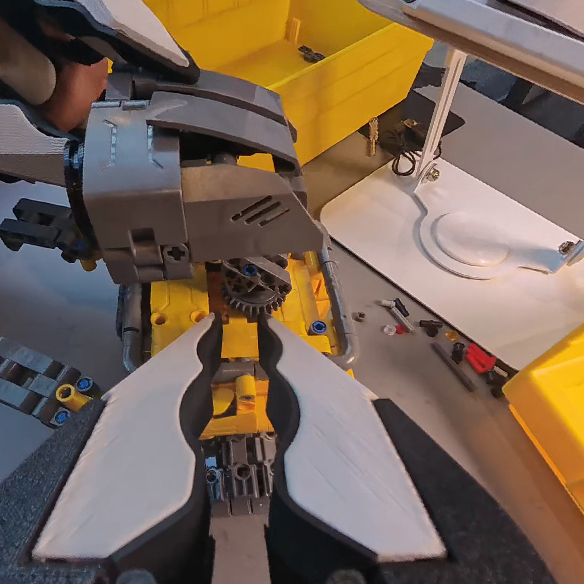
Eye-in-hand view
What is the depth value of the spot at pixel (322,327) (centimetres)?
Depth: 16.9 centimetres.

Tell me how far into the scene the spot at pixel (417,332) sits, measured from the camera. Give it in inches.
Around 12.6 inches.

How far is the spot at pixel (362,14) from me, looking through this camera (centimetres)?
Looks like 51.6 centimetres.

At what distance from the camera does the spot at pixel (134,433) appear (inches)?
I'd estimate 3.1 inches.

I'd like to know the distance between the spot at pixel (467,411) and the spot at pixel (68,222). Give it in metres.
About 0.273 metres, straight-line.

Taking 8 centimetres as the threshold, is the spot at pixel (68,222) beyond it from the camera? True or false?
True.

